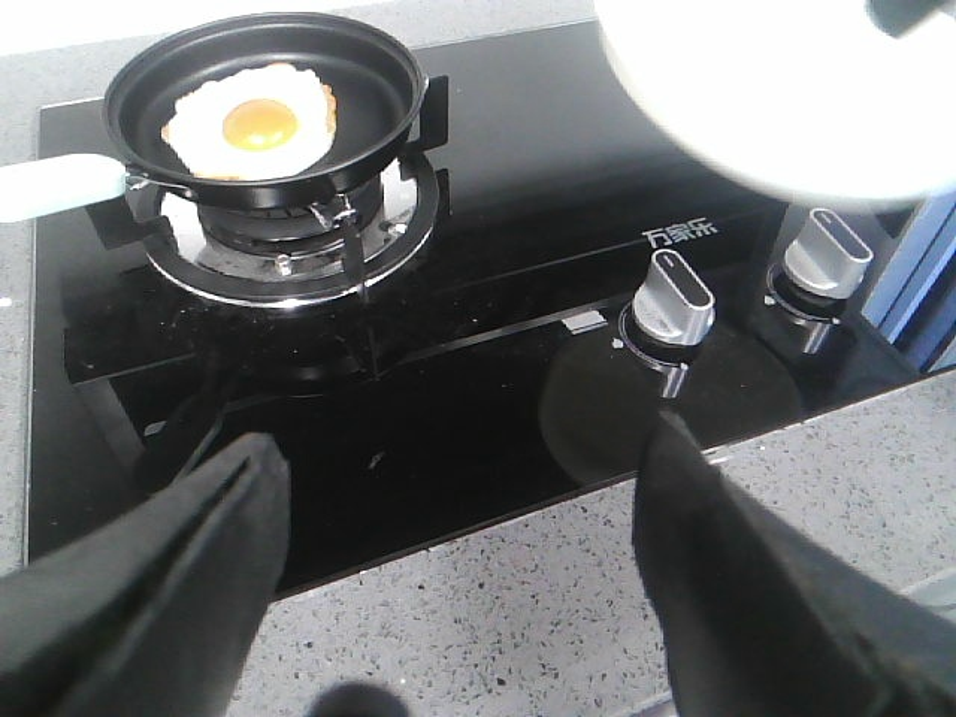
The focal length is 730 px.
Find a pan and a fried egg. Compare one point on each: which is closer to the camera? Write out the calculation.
Pan: pixel (380, 85), depth ≈ 42.3 cm
Fried egg: pixel (260, 123), depth ≈ 38.2 cm
Depths: 38.2 < 42.3
Answer: fried egg
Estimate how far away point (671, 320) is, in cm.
36.4
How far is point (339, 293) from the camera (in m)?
0.395
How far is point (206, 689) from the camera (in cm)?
8.9
